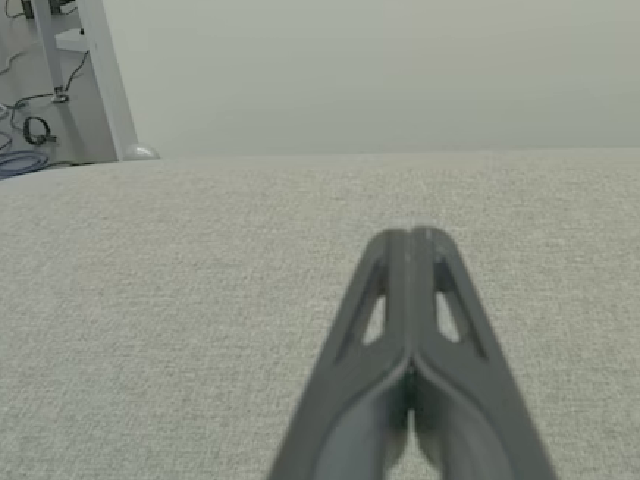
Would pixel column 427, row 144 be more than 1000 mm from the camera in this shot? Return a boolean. false
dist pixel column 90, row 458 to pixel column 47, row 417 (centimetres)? 3.5 cm
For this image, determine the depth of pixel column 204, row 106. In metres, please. 0.787 m
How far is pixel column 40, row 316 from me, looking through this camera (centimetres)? 36.9 cm
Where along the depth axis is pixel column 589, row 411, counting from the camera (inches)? 10.6 in
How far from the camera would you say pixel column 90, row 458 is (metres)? 0.287 m
